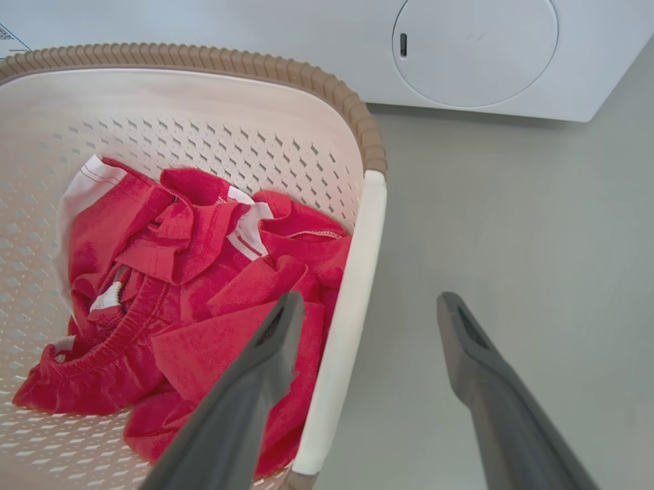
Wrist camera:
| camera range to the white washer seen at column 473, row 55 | 24.2 centimeters |
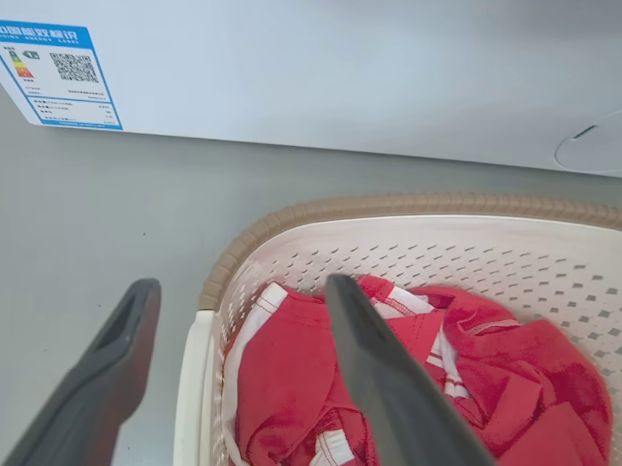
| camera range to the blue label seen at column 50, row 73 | 29.2 centimeters |
